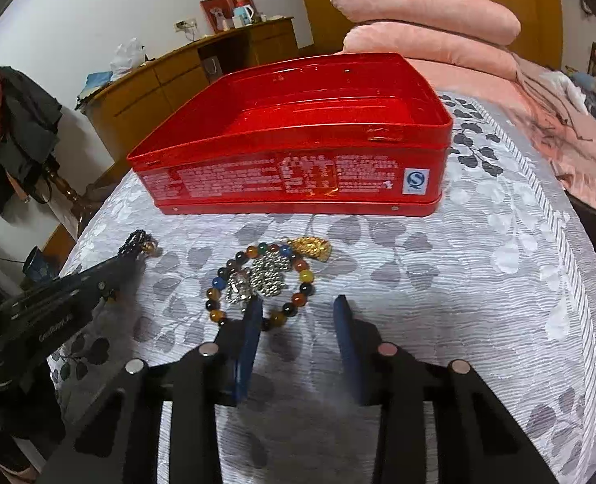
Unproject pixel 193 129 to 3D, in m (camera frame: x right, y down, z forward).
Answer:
(-0.122, -0.130, 0.252)

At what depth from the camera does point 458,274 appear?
0.123 metres

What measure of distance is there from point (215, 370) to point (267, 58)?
2.492m

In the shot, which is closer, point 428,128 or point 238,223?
point 428,128

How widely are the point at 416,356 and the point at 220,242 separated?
0.483 feet

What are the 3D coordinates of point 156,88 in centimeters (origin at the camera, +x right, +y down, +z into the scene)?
(-88.1, -95.6, 115.6)

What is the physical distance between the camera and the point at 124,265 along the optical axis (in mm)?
153

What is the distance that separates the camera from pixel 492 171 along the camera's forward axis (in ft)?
0.546

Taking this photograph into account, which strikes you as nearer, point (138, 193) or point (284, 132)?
point (284, 132)

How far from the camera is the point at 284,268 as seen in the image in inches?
5.86

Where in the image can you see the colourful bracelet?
(261, 281)

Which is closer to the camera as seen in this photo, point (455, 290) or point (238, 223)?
point (455, 290)

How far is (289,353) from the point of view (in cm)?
11.9

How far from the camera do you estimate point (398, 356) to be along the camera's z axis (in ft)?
0.231

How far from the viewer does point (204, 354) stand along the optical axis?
0.073 meters

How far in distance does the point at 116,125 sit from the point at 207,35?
136.5cm

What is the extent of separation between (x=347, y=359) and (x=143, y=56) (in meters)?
1.882

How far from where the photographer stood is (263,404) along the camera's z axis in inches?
4.09
